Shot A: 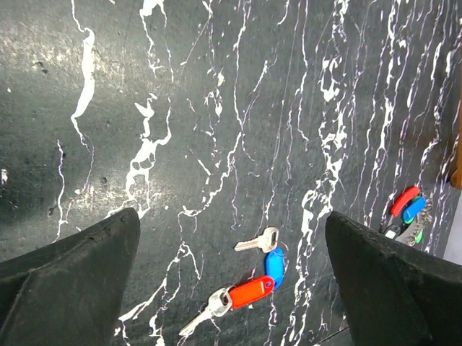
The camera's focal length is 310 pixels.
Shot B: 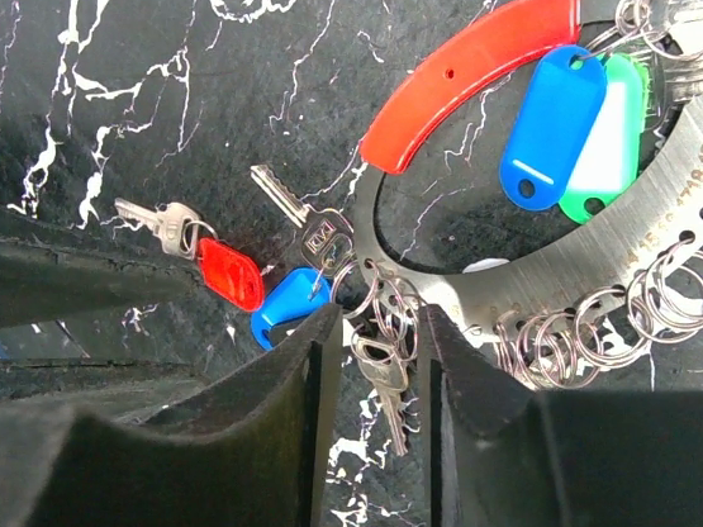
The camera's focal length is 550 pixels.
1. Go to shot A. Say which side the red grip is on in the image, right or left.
right
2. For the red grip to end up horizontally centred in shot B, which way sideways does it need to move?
left
